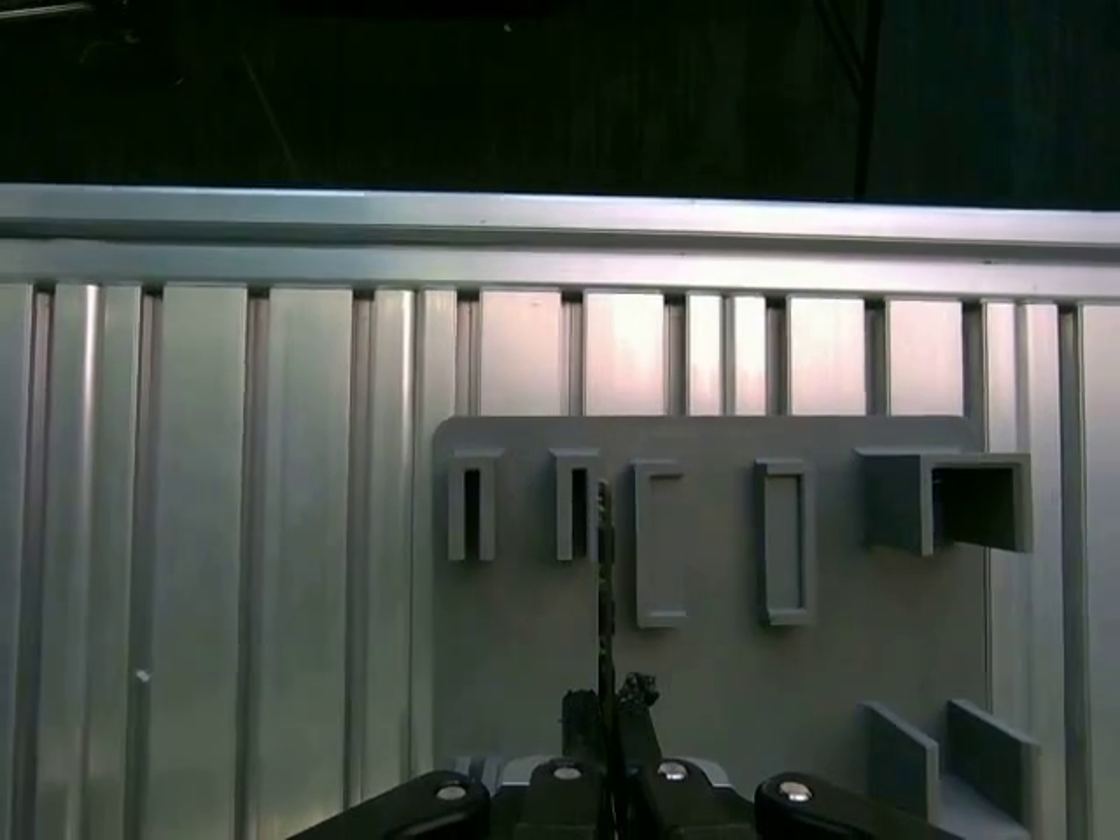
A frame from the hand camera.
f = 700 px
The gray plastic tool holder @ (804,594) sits 24.6 cm from the camera.
